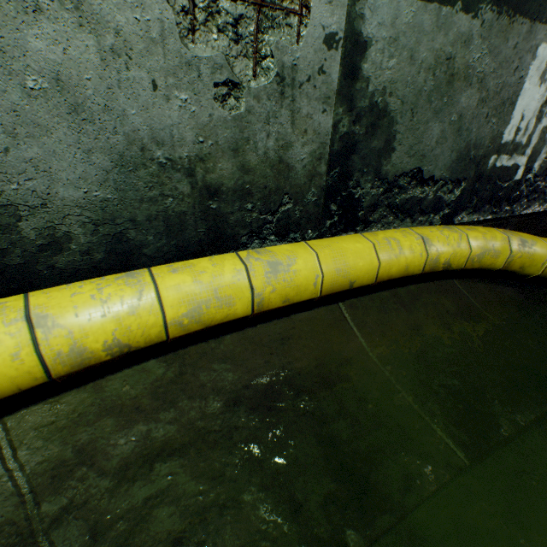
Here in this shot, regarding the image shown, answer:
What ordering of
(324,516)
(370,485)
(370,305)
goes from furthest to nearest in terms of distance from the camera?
1. (370,305)
2. (370,485)
3. (324,516)

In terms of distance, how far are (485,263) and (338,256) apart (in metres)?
1.50

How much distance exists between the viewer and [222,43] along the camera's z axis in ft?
4.46

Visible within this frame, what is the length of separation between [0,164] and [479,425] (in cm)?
261

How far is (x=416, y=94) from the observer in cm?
199

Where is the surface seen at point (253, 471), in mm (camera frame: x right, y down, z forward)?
(-90, 890, 1230)

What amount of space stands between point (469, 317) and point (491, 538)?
1.50m

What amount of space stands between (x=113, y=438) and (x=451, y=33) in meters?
3.15

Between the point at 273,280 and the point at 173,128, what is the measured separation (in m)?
0.96

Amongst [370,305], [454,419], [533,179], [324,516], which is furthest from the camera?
[533,179]

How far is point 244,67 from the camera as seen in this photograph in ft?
4.76

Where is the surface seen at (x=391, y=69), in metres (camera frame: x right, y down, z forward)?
(0.79, -1.36, 1.83)

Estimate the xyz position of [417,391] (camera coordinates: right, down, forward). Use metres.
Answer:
(0.87, 0.72, 1.65)

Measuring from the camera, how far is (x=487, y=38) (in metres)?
2.02

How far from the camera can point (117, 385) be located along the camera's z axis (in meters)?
1.37

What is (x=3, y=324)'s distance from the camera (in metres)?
1.03

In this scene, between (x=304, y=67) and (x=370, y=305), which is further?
(x=370, y=305)

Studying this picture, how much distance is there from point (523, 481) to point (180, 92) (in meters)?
2.60

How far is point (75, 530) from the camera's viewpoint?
3.30 ft

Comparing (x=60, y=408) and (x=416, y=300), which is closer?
(x=60, y=408)

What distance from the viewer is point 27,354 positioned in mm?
1036

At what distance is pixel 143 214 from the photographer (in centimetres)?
150
